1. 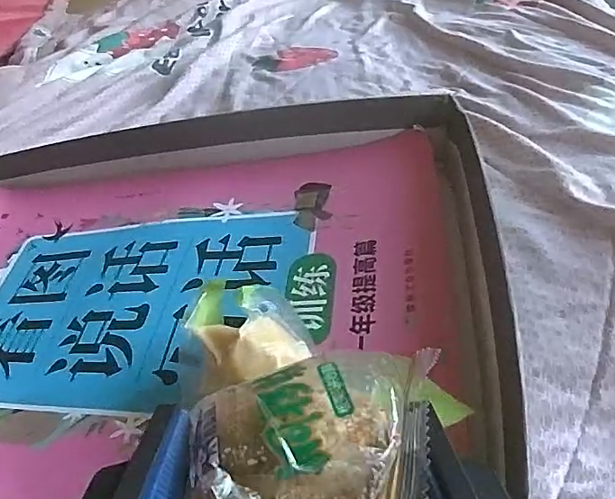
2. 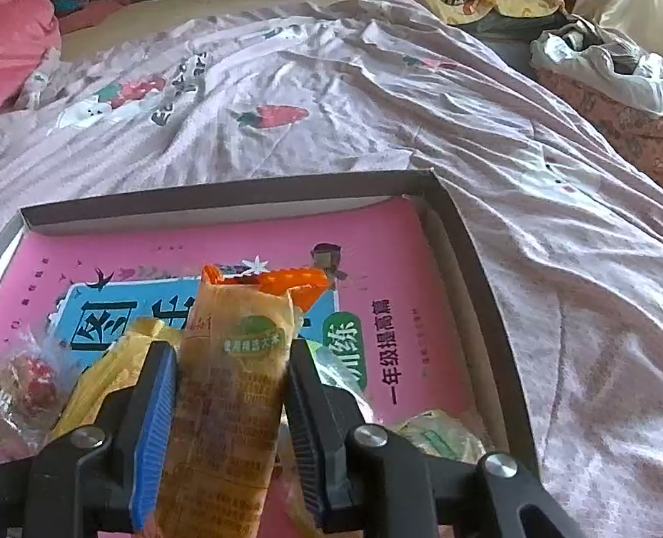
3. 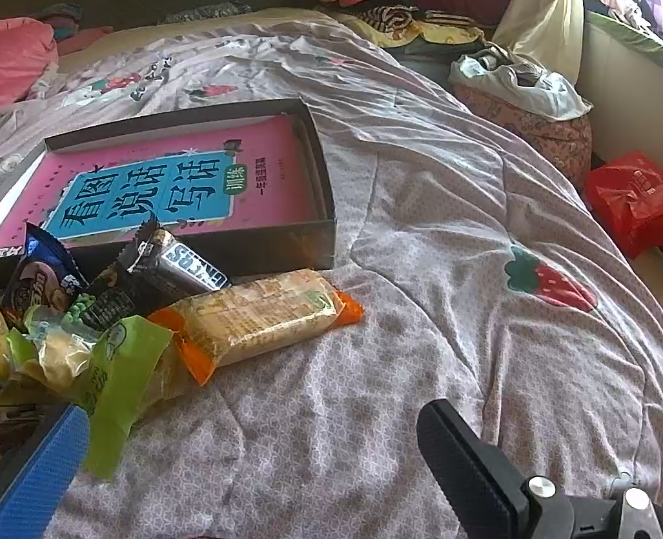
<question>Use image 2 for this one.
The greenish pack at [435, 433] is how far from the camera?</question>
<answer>13.6 centimeters.</answer>
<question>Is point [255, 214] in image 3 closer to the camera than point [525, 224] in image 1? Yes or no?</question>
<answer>No.</answer>
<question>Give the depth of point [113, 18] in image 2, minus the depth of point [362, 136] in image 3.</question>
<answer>93.1 centimeters.</answer>
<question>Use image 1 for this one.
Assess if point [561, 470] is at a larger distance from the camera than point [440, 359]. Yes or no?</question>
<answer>No.</answer>
